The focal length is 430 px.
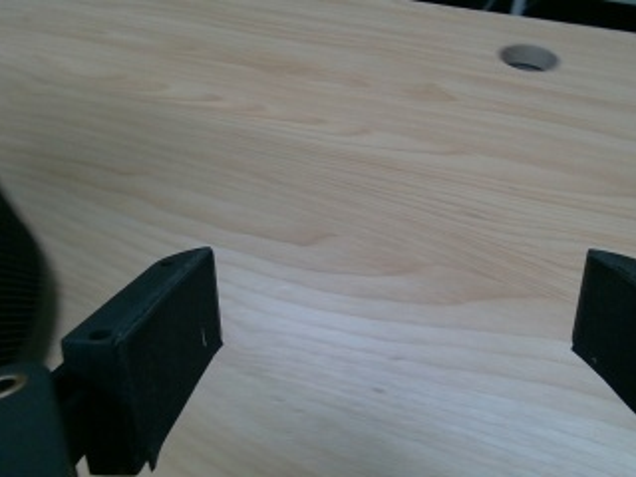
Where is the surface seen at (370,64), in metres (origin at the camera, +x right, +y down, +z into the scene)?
(0.044, -0.144, 0.353)

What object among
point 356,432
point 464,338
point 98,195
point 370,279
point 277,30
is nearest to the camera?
point 356,432

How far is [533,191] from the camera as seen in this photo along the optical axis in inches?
9.60

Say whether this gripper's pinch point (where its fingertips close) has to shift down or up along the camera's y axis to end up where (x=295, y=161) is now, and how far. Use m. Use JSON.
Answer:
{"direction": "up", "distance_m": 0.055}

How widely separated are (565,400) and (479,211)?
0.108 m

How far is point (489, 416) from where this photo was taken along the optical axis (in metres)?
0.164

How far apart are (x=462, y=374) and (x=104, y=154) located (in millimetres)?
254

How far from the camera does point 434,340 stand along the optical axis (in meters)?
0.188

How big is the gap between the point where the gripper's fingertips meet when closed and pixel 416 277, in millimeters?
105

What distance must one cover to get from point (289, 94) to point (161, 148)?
0.101 metres

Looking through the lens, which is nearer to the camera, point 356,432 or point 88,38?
point 356,432

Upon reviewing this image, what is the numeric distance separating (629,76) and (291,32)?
0.289m

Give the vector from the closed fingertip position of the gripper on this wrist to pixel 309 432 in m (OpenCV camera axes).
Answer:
(-0.022, 0.068, 0.055)

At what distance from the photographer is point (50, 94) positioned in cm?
34.5

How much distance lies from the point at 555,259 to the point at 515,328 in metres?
0.050

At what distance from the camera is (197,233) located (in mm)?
240

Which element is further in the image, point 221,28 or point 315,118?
point 221,28

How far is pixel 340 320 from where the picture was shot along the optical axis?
0.198 metres

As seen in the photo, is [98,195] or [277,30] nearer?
[98,195]

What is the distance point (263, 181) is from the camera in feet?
0.867

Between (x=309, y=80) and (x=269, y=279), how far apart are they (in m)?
0.191

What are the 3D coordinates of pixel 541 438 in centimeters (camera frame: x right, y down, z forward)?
(8.5, 7.6, 15.7)

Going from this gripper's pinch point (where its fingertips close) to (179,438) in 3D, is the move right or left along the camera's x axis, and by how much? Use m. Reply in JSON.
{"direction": "left", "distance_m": 0.071}

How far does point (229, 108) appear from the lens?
32.0 cm

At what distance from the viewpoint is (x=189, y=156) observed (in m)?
0.285

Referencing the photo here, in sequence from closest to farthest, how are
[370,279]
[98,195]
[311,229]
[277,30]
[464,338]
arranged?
[464,338]
[370,279]
[311,229]
[98,195]
[277,30]

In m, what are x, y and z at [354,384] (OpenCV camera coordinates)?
(0.015, 0.060, 0.178)
